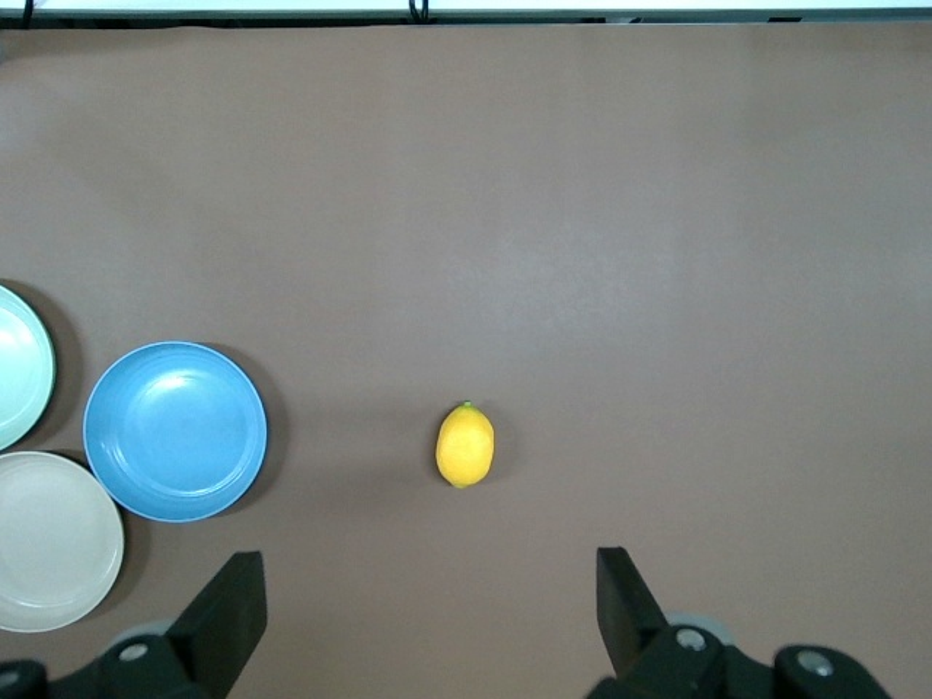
Question: Please state which is smaller in reality, the lemon or the blue plate located at (x=176, y=430).
Answer: lemon

Question: Where the lemon is the reference, is the pale mint-green plate located at (x=26, y=356) right or left of it in the photo?
Answer: left

Question: Tell me the move, in the camera's own directions (left/right, up/down, forward/back), that brings the blue plate located at (x=176, y=430) to where the pale mint-green plate located at (x=26, y=356) is. (in centimetres) Count right and up and forward as positive.
Answer: (-16, 8, -1)

